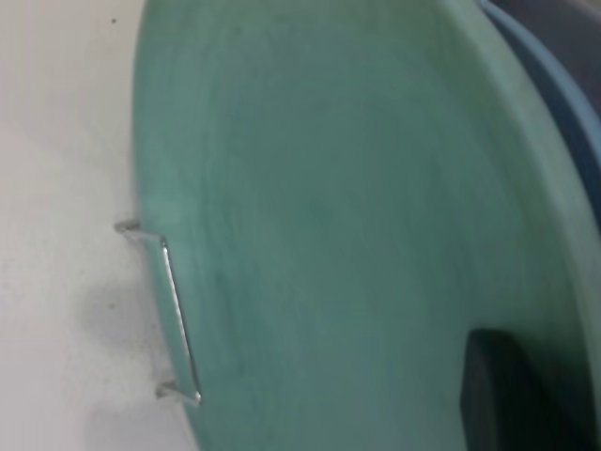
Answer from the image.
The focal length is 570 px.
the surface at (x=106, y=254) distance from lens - 11.6 inches
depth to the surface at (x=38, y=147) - 11.3 inches
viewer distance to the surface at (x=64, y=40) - 11.6 inches
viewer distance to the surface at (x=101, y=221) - 11.6 inches
